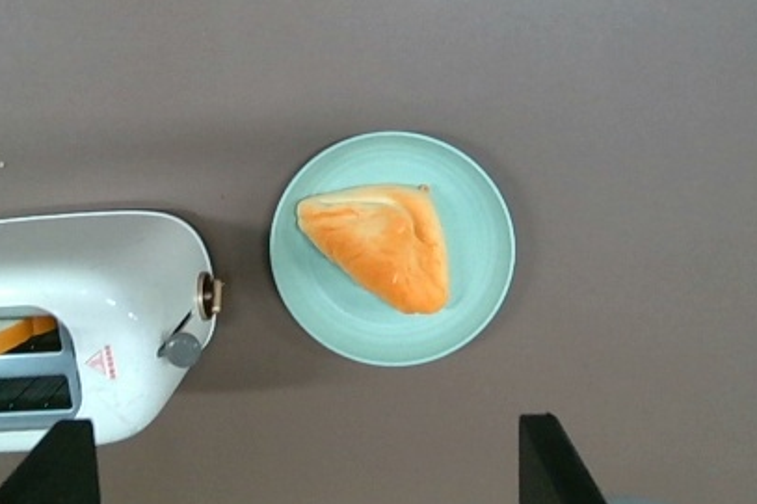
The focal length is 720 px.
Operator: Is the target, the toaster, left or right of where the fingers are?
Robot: My answer: left.
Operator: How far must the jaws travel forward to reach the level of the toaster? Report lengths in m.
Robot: Estimated 0.314 meters.
